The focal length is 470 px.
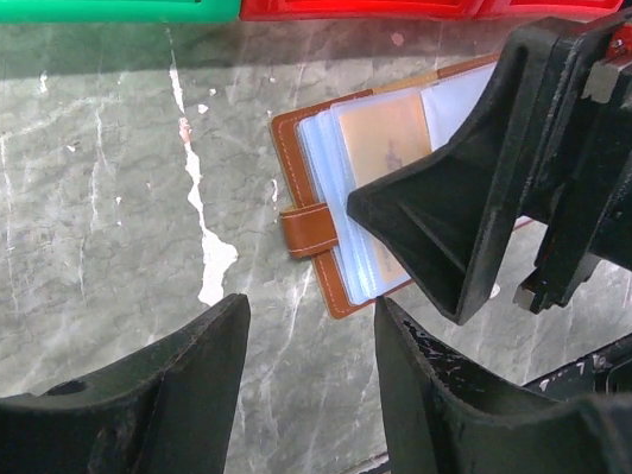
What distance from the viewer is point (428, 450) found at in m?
0.071

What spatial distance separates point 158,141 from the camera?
0.643 ft

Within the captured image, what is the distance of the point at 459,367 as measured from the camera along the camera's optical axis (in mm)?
87

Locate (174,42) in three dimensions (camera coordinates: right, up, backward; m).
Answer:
(-0.059, 0.081, -0.196)

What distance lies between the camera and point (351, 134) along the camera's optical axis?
224 millimetres

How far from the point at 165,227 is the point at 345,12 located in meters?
0.118

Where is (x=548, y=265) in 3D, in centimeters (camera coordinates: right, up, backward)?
(7.7, -0.9, -15.0)

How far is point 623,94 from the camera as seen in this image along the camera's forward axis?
0.369ft

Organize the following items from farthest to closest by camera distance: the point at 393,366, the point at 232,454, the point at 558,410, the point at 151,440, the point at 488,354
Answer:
1. the point at 488,354
2. the point at 232,454
3. the point at 393,366
4. the point at 151,440
5. the point at 558,410

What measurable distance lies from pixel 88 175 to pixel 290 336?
11.5 cm

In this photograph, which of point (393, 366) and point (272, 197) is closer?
point (393, 366)

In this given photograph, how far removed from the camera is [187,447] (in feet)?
0.284

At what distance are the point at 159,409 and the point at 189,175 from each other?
144 mm

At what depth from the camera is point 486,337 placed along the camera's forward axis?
28.9cm

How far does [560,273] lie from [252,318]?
13.3cm

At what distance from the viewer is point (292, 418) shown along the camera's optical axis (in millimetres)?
232

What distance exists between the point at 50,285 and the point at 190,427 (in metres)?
0.124

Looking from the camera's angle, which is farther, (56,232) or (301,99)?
(301,99)

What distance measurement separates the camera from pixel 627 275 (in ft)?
1.160

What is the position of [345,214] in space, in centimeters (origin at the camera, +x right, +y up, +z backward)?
(1.4, 1.1, -22.2)

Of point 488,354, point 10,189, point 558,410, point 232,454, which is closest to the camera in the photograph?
point 558,410

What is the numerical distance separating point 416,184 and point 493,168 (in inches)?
1.43

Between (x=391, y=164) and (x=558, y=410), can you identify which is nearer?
(x=558, y=410)
